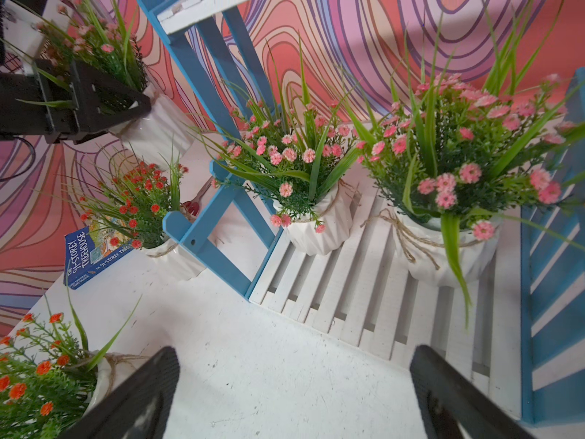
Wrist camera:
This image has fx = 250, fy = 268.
pre-approach fingertip alignment for the pink plant seen at (483, 231)	Right: 10.5 centimetres / up: 2.0 centimetres
axial distance tip to the pink plant seen at (483, 231)	6.1 centimetres
